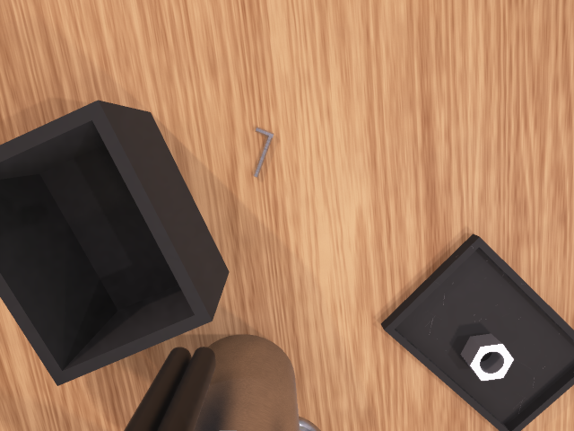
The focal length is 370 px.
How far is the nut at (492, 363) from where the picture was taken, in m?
0.320 m.

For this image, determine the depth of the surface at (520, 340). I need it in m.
0.325 m.

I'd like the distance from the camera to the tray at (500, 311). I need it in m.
0.318 m.

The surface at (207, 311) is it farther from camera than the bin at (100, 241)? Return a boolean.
False

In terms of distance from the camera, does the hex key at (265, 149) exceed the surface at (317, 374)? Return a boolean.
False

